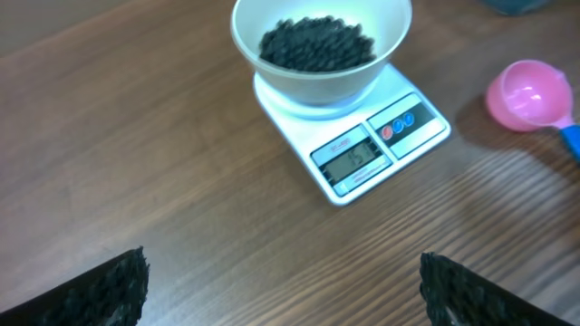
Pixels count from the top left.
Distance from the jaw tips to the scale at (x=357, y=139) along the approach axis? 21.7cm
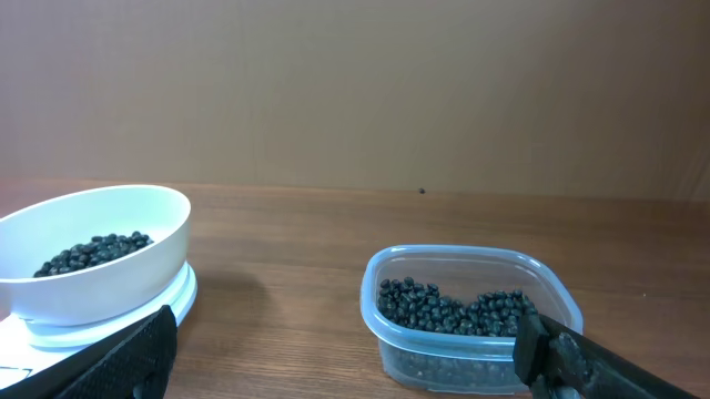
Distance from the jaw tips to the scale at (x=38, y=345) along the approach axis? 13.7cm
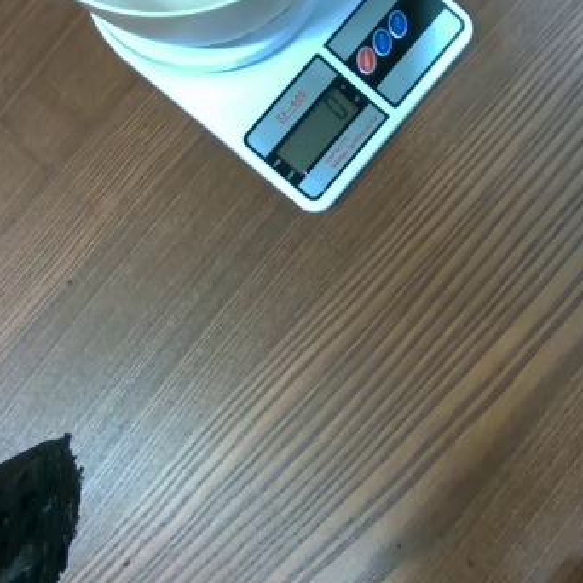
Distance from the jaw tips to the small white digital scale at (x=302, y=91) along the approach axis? 26.1cm
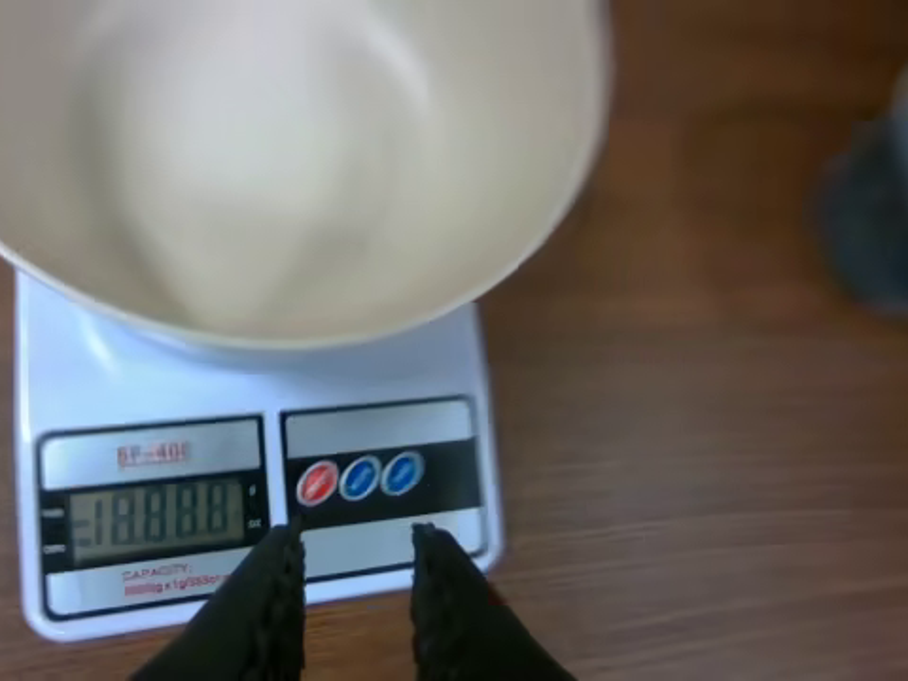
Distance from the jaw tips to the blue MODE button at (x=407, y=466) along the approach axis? 9.7cm
